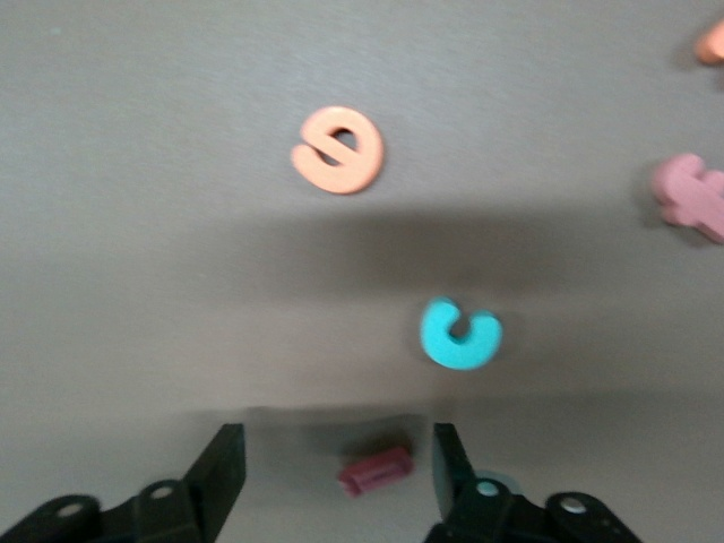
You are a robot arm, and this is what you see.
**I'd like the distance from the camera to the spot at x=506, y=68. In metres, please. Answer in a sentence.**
The camera is separated from the spot at x=506, y=68 by 0.130 m.

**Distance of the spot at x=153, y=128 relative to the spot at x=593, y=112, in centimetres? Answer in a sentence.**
A straight line from the spot at x=593, y=112 to the spot at x=153, y=128 would be 14.0 cm long.

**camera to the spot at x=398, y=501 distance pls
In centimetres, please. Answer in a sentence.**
The depth of the spot at x=398, y=501 is 16.7 cm.

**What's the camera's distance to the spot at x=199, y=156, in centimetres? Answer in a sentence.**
The distance from the camera to the spot at x=199, y=156 is 14.5 cm.

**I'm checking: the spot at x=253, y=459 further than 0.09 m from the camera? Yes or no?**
yes

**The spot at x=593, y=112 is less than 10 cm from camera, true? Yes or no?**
no

